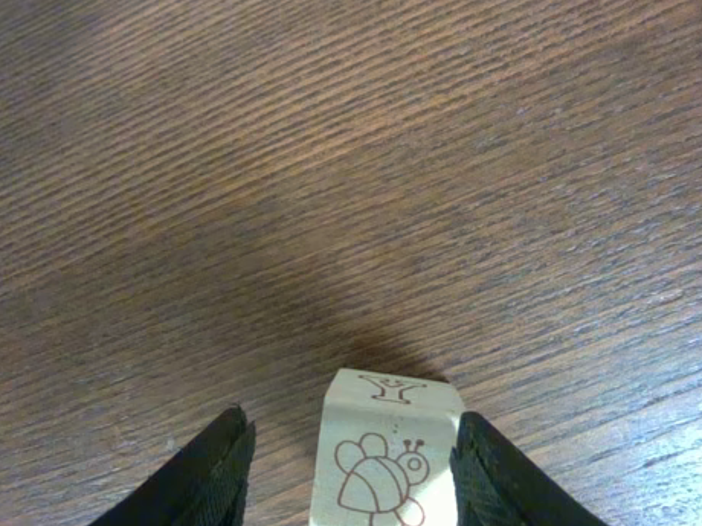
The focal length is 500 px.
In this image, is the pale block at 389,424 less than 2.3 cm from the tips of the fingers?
yep
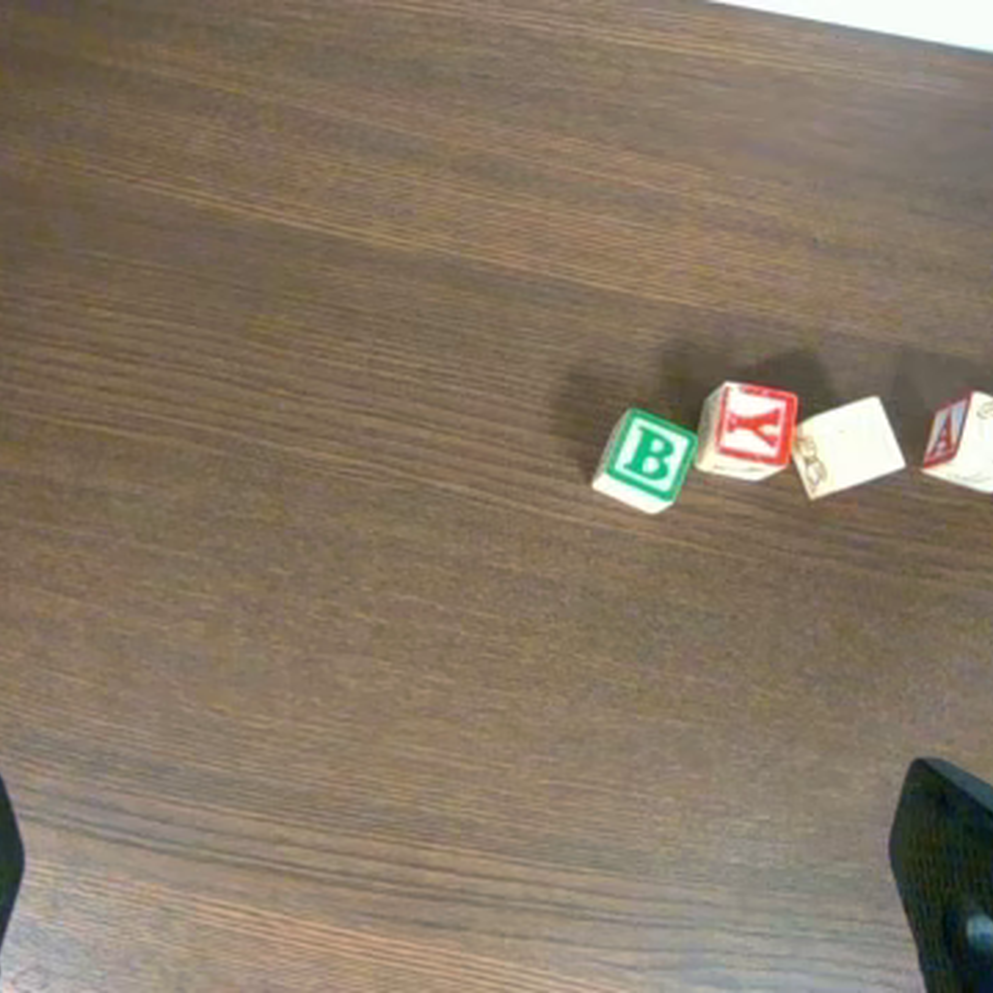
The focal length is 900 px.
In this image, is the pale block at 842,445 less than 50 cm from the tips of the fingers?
yep
